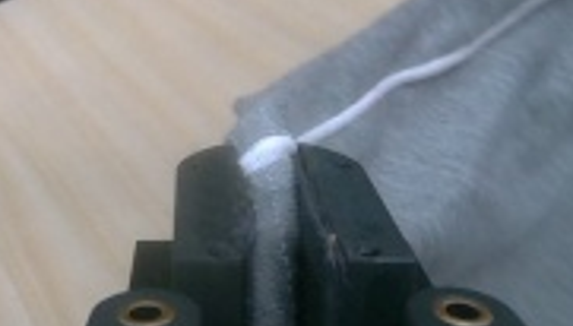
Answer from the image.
the surface at <74, 74> camera range: 31.2 centimetres
the surface at <289, 223> camera range: 9.4 centimetres
the surface at <134, 191> camera range: 25.4 centimetres
the surface at <121, 207> camera range: 24.9 centimetres
the surface at <277, 194> camera range: 9.6 centimetres
